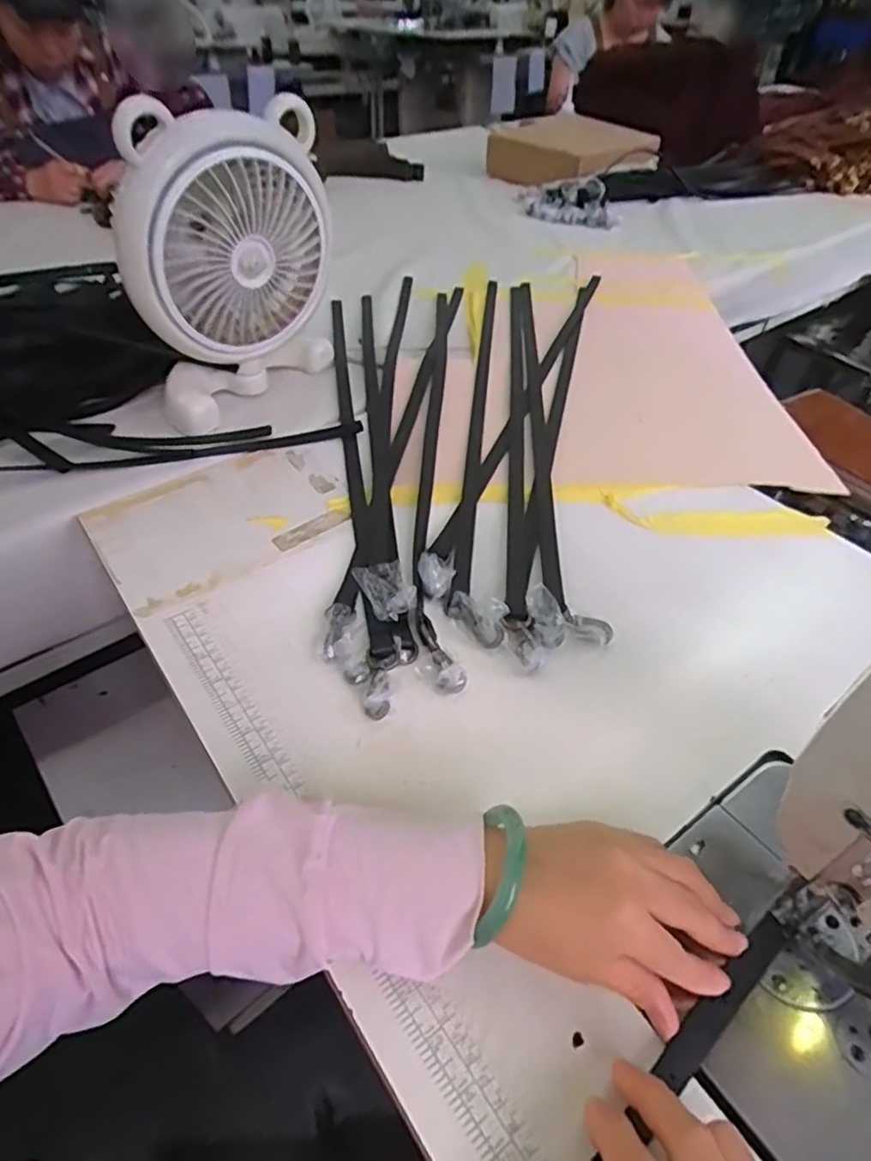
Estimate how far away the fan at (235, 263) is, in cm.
65.6
